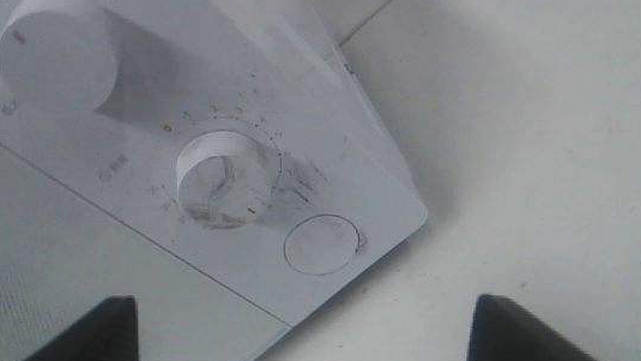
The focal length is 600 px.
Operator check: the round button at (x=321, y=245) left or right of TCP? Right.
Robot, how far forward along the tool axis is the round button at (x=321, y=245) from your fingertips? About 5.7 in.
